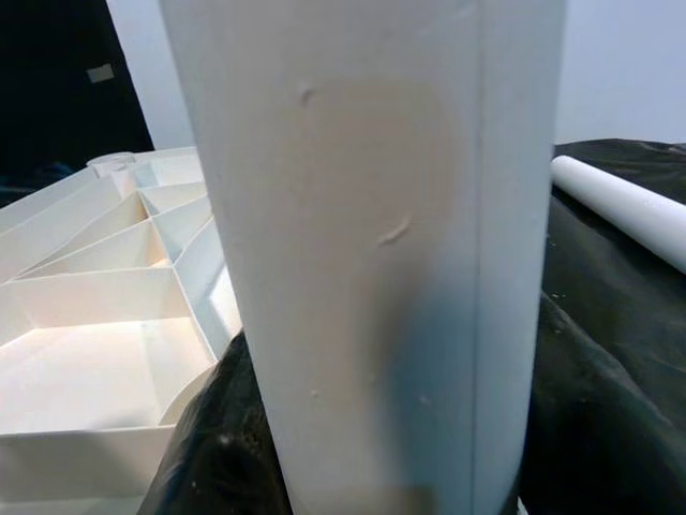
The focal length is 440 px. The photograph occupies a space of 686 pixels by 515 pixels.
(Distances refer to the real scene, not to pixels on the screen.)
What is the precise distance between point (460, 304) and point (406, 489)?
0.03m

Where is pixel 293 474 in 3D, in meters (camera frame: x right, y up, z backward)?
(-0.007, -0.031, -0.060)

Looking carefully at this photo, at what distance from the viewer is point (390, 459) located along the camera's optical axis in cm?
5.5

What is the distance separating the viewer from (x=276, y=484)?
0.193 ft

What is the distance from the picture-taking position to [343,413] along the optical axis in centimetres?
5.4

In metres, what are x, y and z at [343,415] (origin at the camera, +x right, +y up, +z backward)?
(0.000, -0.021, -0.054)

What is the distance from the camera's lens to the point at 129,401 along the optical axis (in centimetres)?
22.1

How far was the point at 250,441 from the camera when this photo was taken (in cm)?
5.7

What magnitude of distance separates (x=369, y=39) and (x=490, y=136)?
18 millimetres

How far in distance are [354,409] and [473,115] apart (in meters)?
0.04

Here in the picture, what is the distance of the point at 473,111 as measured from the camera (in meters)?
0.05

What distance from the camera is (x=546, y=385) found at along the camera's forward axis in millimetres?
59

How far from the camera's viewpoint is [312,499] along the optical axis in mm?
60

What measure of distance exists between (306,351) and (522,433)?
1.29 inches

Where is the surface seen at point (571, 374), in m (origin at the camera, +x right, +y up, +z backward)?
(0.031, -0.017, -0.059)

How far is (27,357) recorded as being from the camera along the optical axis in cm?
25.7

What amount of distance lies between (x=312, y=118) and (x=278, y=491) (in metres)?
0.05

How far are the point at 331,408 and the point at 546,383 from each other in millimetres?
30
